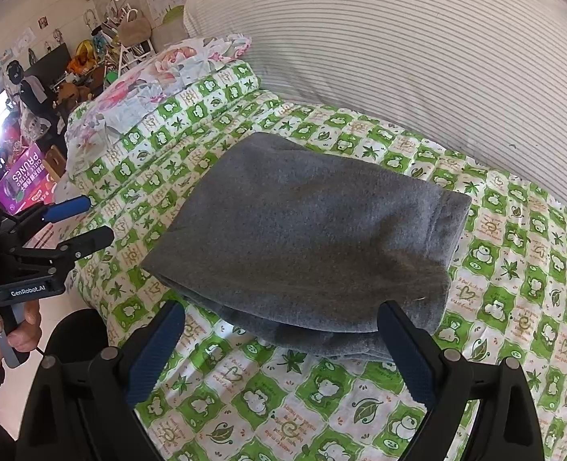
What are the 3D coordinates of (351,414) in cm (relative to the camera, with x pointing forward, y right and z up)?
(15.1, 5.4, -14.4)

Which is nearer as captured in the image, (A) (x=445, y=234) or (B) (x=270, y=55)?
(A) (x=445, y=234)

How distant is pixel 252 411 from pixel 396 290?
0.505ft

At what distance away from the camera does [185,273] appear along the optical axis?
0.222 m

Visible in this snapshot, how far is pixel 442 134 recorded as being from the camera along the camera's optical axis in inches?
13.98

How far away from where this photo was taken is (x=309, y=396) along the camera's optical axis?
170mm

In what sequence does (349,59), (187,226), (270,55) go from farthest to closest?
(270,55) > (349,59) > (187,226)

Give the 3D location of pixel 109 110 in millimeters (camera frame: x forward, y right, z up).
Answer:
(332, -316, 220)

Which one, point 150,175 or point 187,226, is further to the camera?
point 150,175

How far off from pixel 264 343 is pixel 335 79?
480mm

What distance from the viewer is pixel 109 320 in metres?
0.240

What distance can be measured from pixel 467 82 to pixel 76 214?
0.564 metres

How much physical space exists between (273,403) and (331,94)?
53.4cm

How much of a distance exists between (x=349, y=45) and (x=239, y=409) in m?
0.552

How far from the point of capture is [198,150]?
0.425 metres

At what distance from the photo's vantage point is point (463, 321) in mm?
173

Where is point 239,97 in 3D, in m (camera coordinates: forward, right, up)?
(0.502, -0.100, 0.301)

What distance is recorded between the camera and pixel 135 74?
1.160 ft

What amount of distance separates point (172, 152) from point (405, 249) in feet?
1.423

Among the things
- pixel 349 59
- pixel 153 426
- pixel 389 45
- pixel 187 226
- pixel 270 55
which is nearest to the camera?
pixel 153 426

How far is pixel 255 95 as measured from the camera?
48.1 cm

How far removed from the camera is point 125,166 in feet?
1.304

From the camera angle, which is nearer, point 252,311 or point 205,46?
point 252,311
